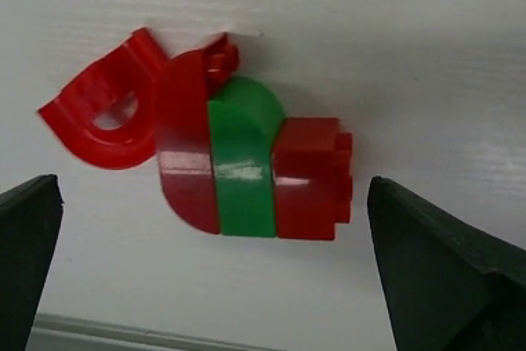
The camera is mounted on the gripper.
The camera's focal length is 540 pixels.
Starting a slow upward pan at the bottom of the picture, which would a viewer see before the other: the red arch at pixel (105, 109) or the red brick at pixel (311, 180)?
The red brick
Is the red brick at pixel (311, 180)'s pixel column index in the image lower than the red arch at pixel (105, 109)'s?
No
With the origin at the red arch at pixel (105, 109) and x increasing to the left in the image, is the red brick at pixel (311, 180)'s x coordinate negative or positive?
Negative
